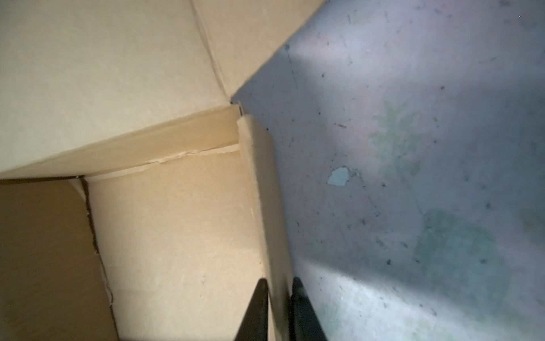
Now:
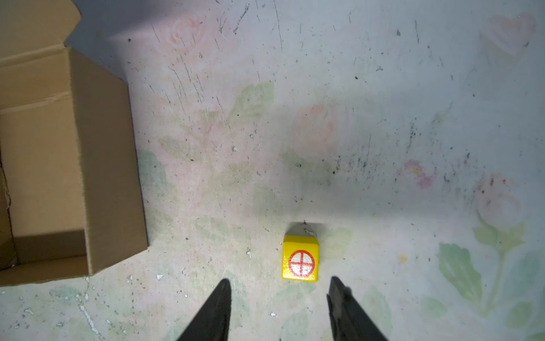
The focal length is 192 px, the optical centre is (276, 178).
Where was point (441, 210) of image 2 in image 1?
out of view
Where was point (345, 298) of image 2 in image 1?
on the gripper
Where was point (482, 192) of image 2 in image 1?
out of view
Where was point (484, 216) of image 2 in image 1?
out of view
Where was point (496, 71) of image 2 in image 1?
out of view
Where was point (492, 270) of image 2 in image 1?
out of view
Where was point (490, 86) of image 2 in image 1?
out of view
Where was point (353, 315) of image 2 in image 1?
on the gripper
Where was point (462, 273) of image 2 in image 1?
out of view
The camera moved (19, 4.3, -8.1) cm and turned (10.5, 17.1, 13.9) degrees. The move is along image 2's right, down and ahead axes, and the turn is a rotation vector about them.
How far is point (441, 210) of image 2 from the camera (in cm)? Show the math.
In image 1: out of view, so can't triangulate
Estimated depth ≈ 16.4 cm
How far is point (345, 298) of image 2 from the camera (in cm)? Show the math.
In image 1: it moves with the camera, so can't triangulate
Estimated depth ≈ 7.8 cm
